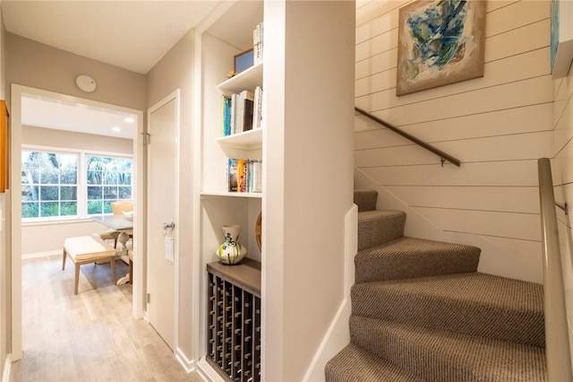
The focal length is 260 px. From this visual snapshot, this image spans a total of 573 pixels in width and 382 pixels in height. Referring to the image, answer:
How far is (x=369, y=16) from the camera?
7.75ft

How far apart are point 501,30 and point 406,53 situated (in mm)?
609

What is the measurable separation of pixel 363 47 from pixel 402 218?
1.61 m

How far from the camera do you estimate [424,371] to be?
1.17 metres

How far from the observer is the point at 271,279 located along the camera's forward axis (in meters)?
1.18

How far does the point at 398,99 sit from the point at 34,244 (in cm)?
649

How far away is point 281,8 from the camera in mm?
1127

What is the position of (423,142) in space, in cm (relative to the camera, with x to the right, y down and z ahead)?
(107, -38, 200)

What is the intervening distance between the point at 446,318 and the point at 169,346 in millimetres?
2137

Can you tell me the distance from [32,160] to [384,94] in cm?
628

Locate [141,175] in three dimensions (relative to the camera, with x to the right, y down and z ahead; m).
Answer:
(-1.45, -0.16, 2.56)

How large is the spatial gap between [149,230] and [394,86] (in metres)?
2.65

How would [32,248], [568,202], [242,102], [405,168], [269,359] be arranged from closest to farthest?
1. [568,202]
2. [269,359]
3. [242,102]
4. [405,168]
5. [32,248]

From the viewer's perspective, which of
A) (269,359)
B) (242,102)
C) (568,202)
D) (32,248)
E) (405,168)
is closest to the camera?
(568,202)

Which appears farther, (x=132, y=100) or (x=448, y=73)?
(x=132, y=100)

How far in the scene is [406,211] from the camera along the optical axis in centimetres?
213

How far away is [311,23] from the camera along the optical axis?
1.26 m

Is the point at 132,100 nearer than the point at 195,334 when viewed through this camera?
No

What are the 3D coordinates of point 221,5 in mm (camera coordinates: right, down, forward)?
(-422, -1203, 1660)

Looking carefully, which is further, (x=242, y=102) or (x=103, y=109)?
(x=103, y=109)

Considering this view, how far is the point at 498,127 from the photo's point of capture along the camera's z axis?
1.70 m

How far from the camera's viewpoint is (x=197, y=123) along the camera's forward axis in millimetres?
1837

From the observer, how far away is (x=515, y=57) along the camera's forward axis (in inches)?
64.4
